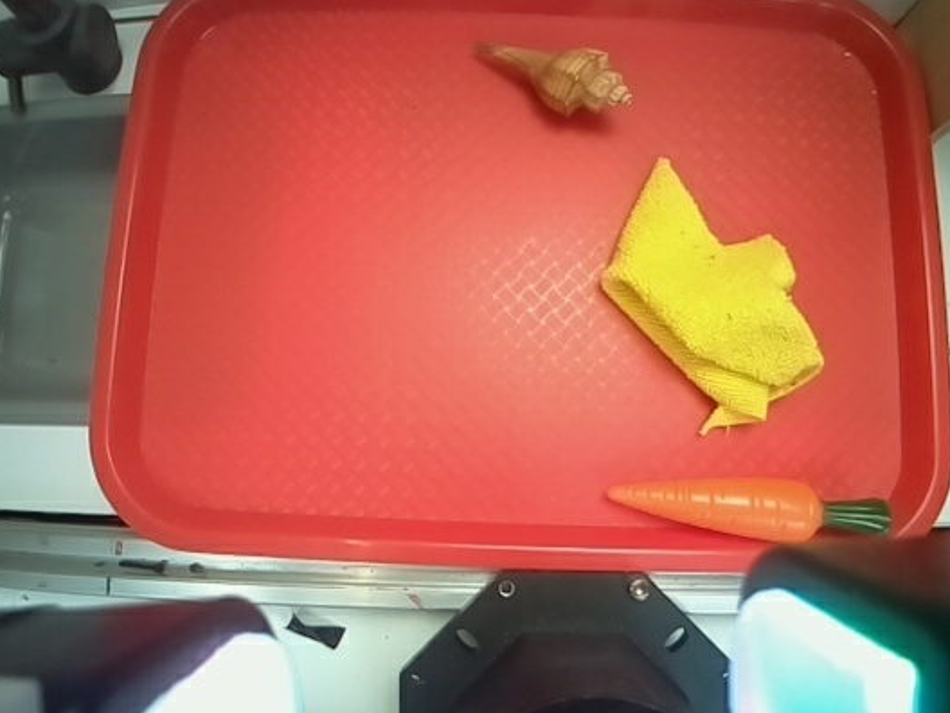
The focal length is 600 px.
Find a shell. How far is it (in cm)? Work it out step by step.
Location: (560, 76)
Opposite edges: (554, 112), (555, 52)
Span in the image = sqrt((555 - 554)^2 + (112 - 52)^2) = 60 px
Actual span ≈ 2.7 cm
Distance from the camera = focal length * actual span / span in the image = 600 * 2.7 / 60 = 27.0 cm
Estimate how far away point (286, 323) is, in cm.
28.9
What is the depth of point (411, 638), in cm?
28.3
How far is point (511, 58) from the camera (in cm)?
29.3
